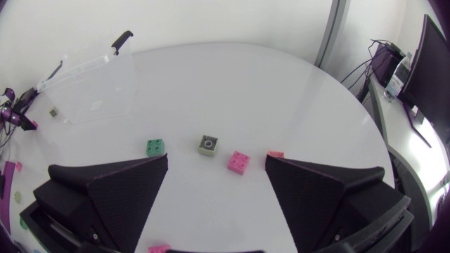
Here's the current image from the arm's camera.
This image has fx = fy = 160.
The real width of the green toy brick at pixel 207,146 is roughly 3 centimeters.
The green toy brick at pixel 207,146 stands 2 centimeters high.
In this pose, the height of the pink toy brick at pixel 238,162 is 2 centimeters.
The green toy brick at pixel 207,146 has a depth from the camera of 29 centimeters.
